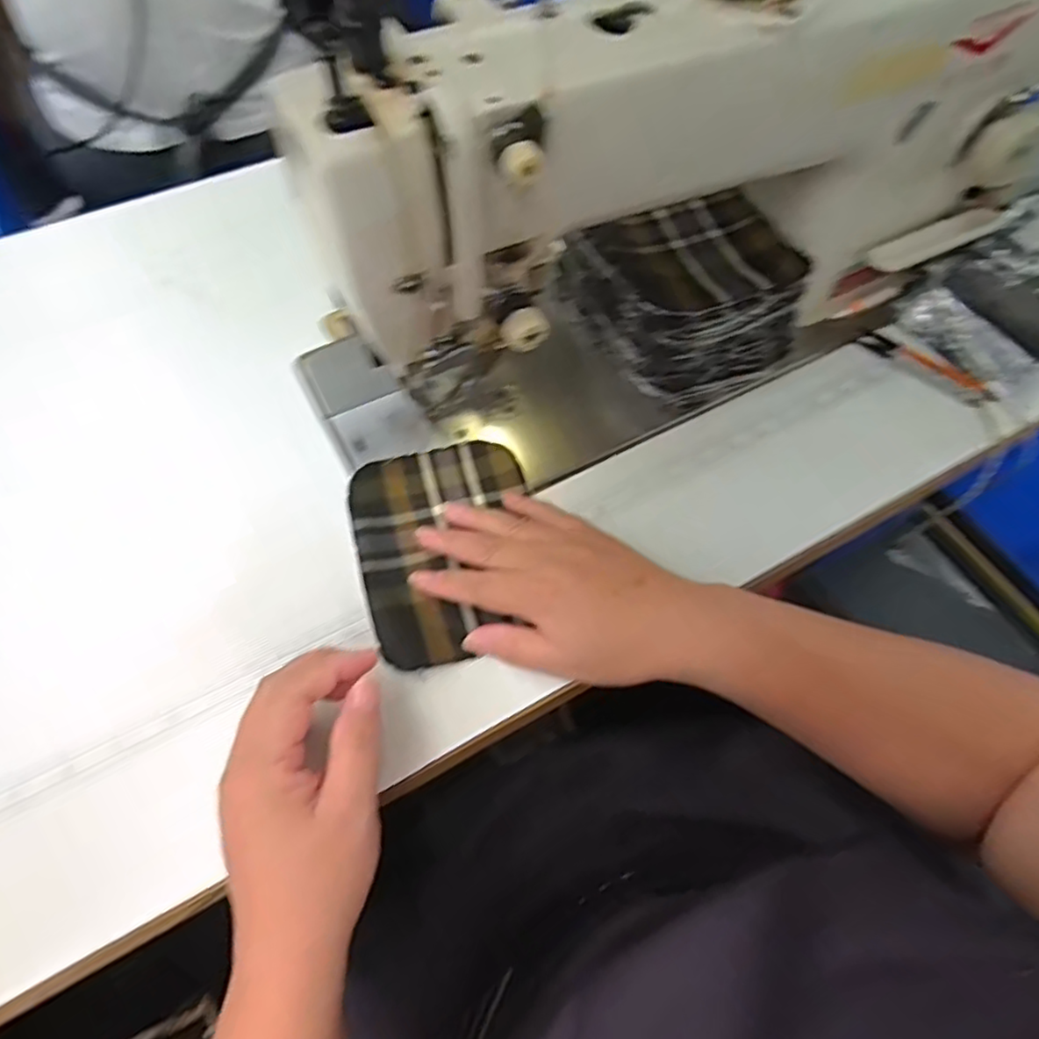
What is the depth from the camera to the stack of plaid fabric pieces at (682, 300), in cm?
45.6
